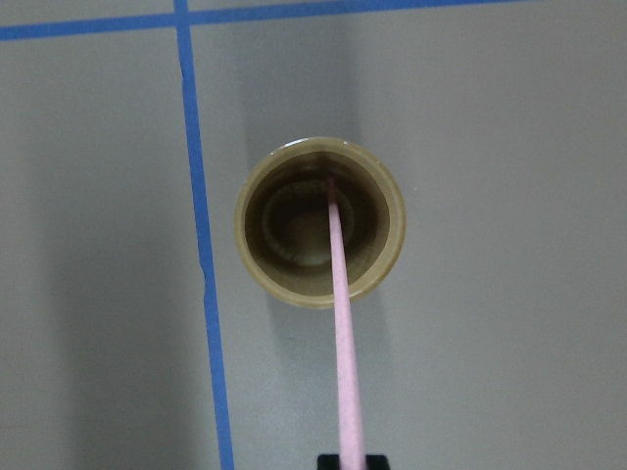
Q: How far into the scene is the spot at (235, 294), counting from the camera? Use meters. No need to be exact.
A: 0.34 m
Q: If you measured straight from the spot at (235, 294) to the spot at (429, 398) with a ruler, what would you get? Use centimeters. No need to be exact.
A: 17 cm
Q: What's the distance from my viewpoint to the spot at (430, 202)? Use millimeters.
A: 346 mm
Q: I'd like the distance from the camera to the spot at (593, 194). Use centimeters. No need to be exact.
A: 35 cm
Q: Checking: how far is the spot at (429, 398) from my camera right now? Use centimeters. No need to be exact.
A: 35 cm
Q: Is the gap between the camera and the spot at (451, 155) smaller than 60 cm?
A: yep
